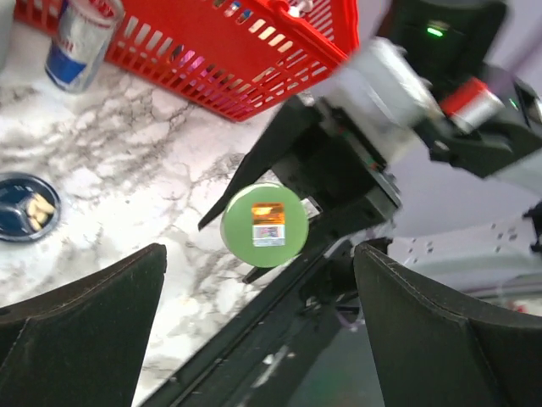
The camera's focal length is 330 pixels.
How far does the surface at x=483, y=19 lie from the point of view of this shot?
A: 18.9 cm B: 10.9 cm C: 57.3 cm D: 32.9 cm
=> A
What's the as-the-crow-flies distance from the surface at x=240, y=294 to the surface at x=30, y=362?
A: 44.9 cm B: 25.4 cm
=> A
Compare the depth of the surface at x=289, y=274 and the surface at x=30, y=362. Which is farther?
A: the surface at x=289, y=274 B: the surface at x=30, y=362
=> A
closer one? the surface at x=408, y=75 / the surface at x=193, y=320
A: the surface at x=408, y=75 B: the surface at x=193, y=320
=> A
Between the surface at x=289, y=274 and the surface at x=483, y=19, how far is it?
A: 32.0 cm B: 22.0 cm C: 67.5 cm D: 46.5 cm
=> D
